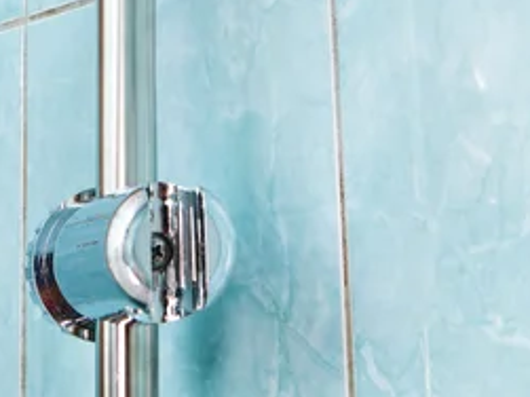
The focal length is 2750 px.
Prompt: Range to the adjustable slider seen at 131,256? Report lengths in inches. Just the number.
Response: 33.2

